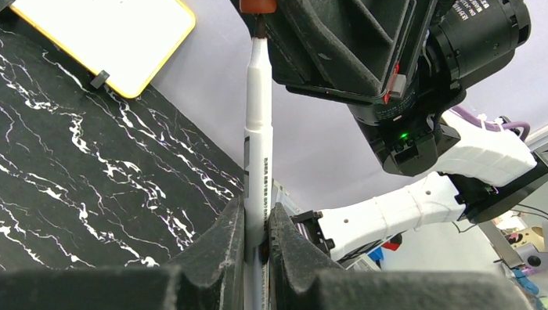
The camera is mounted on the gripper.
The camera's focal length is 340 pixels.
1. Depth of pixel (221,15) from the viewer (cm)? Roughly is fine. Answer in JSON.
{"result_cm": 62}
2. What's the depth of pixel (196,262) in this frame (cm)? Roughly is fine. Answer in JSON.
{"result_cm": 8}
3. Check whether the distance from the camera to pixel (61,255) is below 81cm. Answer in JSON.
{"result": true}
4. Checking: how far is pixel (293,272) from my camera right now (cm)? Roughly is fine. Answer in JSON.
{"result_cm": 7}
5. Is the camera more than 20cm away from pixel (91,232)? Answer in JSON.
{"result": true}
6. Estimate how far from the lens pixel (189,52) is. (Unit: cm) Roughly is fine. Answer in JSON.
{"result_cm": 66}
